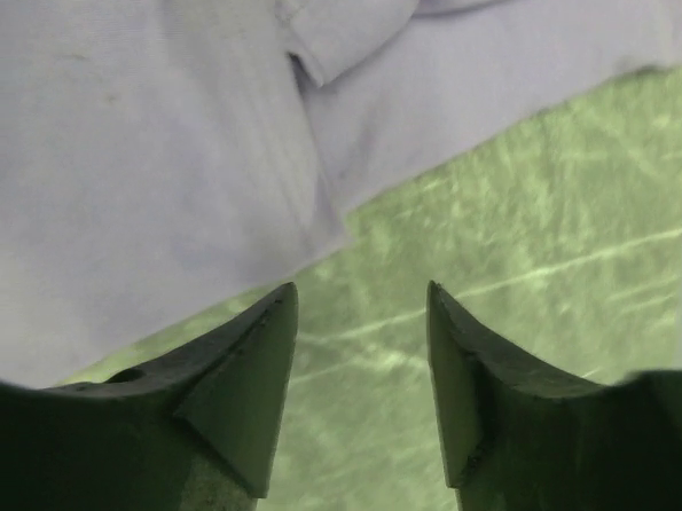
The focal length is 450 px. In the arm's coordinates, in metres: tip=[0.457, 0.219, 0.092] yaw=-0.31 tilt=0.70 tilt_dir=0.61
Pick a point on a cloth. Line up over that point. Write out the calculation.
Cloth: at (149, 139)
Where the gripper would land: (291, 230)
Offset right in the picture ≈ -0.054 m
Offset up in the picture ≈ 0.046 m
Picture right, in the arm's axes = (cos(yaw), sin(yaw)) = (cos(-0.31), sin(-0.31)) = (0.952, -0.305)
Picture up, in the arm's axes = (-sin(yaw), cos(yaw)) = (0.305, 0.952)
Move = offset right × picture right + offset up × picture up = -0.054 × (0.952, -0.305) + 0.046 × (0.305, 0.952) = (-0.037, 0.060) m
Goal = tip + move = (0.457, 0.219) + (-0.037, 0.060) = (0.420, 0.279) m
Distance to move = √((-0.037)² + 0.060²) = 0.070 m
Already lined up (within 0.02 m)? 0.070 ≥ 0.02, so no
